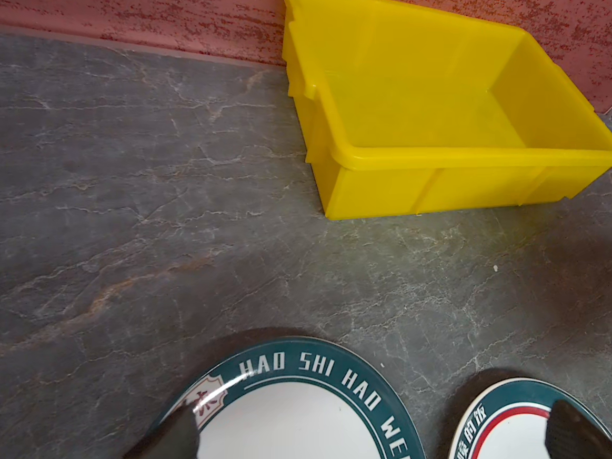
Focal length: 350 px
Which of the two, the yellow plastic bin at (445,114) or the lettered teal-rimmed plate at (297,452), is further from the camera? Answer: yellow plastic bin
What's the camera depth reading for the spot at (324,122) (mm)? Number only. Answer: 287
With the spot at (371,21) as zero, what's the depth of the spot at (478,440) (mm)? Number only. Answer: -164
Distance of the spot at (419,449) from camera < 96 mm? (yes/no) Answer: no
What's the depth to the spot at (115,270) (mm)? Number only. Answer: 294
